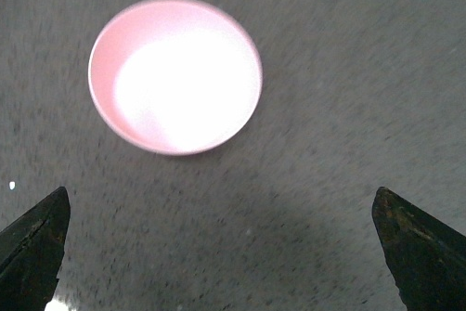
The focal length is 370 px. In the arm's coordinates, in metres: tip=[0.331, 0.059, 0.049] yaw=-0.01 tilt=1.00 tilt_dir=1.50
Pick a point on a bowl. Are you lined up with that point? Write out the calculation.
Bowl: pixel (176, 68)
Where the gripper would land if lowered vertically: (169, 258)
Offset right in the picture ≈ 0.001 m
Offset up in the picture ≈ 0.146 m
Picture right, in the arm's axes = (cos(yaw), sin(yaw)) = (cos(-0.01), sin(-0.01)) = (1.000, -0.010)
Picture up, in the arm's axes = (-sin(yaw), cos(yaw)) = (0.010, 1.000)
Move = offset right × picture right + offset up × picture up = 0.001 × (1.000, -0.010) + 0.146 × (0.010, 1.000) = (0.002, 0.146) m
New position = tip + move = (0.331, 0.059) + (0.002, 0.146) = (0.333, 0.205) m
Distance to move = √(0.002² + 0.146²) = 0.146 m
Lined up (within 0.02 m)? 0.146 ≥ 0.02, so no
